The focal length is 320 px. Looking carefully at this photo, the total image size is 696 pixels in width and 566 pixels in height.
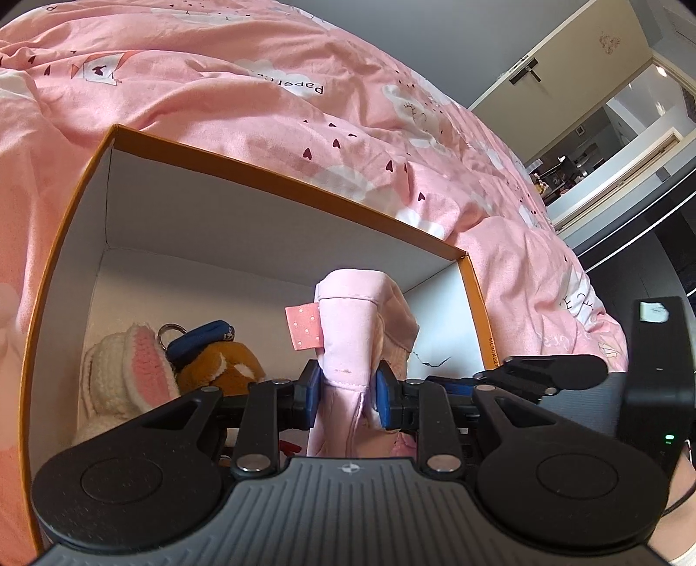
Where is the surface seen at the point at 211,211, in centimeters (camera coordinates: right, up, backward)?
(-8.9, 5.1, -19.2)

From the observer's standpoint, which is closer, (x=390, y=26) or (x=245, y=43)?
(x=245, y=43)

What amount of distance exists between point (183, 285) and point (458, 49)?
2.082m

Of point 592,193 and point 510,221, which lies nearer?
point 510,221

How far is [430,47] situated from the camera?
149.0 centimetres

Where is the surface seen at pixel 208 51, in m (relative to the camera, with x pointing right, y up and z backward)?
(-0.219, 0.371, -0.366)

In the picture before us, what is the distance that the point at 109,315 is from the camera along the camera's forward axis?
179 mm

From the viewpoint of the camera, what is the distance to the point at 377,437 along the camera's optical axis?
13.8 cm

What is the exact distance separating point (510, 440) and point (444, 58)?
215.0cm

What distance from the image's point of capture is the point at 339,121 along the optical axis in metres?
0.393

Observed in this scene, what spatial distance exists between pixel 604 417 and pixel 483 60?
2181mm

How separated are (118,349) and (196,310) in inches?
3.47

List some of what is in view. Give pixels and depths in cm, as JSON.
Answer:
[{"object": "orange-rimmed white box", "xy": [279, 183], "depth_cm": 18.5}, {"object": "crocheted bunny", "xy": [126, 370], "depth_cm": 12.6}, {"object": "pink fabric pouch", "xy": [361, 331], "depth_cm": 13.4}]

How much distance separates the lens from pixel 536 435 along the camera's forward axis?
6.2cm

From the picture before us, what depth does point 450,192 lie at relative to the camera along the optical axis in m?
0.409

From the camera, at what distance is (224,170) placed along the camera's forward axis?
16.6 centimetres

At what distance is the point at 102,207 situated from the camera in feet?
0.490
